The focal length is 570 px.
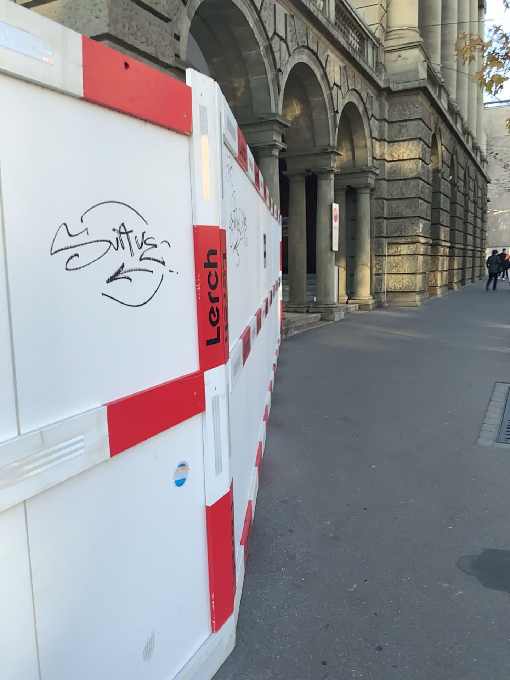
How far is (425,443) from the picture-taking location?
4461 mm

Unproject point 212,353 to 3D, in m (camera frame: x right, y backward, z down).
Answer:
(-0.15, -2.05, 0.08)

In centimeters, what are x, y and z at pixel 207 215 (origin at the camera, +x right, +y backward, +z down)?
(-17, -204, -42)

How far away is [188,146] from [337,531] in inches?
87.9

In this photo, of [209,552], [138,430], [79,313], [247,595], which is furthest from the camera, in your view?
[247,595]

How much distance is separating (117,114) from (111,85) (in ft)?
0.24

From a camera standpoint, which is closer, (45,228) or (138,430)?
(45,228)

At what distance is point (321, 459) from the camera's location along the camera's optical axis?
4.17 metres

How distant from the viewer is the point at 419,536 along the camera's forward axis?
3.05m

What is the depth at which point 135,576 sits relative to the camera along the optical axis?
1699 mm

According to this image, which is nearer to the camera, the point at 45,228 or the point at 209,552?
the point at 45,228

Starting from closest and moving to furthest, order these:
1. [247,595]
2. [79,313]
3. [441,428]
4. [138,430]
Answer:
[79,313] < [138,430] < [247,595] < [441,428]

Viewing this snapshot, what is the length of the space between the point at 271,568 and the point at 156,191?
192 centimetres

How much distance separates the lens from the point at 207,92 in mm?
1919

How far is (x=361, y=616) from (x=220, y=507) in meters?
0.84

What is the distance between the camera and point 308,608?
2449 mm

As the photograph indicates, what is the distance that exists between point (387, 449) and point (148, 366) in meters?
3.09

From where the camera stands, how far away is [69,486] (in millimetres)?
1436

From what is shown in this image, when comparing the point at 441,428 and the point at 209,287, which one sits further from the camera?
the point at 441,428

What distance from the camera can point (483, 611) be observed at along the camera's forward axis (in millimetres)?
2426

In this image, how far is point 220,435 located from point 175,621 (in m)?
0.63

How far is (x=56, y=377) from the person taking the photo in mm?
1376

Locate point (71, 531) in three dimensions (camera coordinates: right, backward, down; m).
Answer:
(-0.47, -1.45, 0.51)
